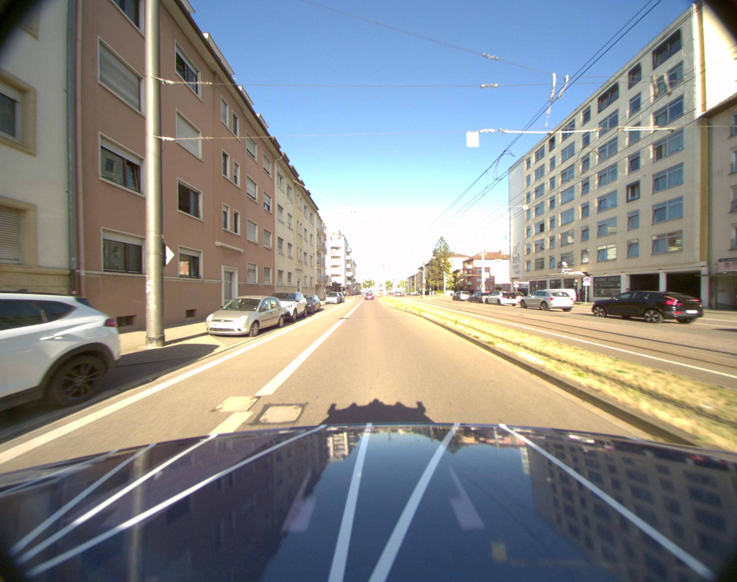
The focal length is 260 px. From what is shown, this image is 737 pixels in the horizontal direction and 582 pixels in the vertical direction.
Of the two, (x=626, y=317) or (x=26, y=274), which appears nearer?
(x=26, y=274)

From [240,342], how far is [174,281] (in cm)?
534

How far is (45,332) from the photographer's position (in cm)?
348

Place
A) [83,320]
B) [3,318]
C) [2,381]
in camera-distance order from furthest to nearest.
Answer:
[83,320]
[3,318]
[2,381]

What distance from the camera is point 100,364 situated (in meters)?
4.08

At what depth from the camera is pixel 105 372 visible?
164 inches

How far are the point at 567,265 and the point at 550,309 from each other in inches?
735

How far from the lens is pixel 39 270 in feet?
22.6

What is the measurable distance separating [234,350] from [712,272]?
33.0 m

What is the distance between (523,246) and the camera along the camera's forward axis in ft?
147

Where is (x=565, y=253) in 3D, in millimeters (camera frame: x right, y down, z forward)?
(26127, -5405, 34665)

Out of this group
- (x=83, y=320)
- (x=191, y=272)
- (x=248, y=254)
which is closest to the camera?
(x=83, y=320)

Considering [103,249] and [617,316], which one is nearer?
[103,249]

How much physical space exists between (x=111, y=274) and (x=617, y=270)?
39905 mm

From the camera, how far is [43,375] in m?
3.34

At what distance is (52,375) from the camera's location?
3.42 meters

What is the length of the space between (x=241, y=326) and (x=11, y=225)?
5.88 metres

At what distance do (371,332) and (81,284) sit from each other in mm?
9314

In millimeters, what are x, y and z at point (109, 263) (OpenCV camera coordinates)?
(-10613, -1232, 10530)

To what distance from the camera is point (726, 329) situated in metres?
12.1

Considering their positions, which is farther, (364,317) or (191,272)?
(364,317)

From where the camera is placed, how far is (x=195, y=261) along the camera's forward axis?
13348 mm

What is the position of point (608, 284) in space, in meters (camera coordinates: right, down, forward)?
(26.64, -1.09, 28.90)
